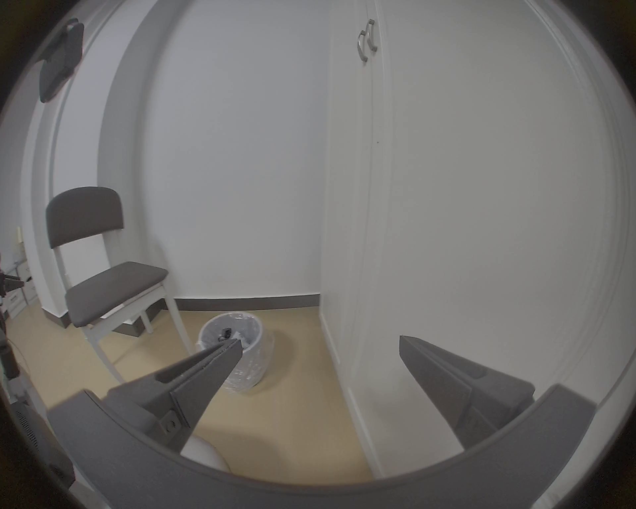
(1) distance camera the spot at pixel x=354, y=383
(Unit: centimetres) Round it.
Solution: 41 cm from the camera.
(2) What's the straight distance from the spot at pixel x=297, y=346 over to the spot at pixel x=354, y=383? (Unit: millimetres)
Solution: 416 mm
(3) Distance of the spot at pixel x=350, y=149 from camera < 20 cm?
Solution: No.
